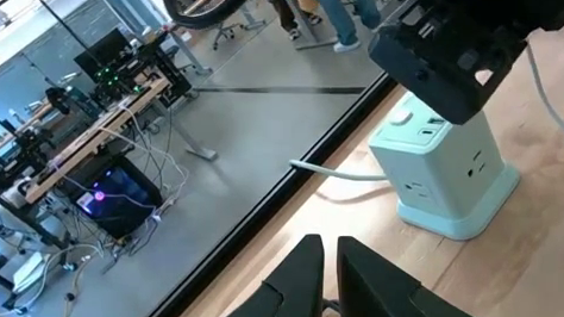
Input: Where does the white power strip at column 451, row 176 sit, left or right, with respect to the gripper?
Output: Looks like right.
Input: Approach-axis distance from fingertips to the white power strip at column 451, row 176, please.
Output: About 0.16 m, forward only.
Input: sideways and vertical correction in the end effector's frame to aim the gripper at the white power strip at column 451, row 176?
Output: Shift 0.10 m right and 0.03 m down.
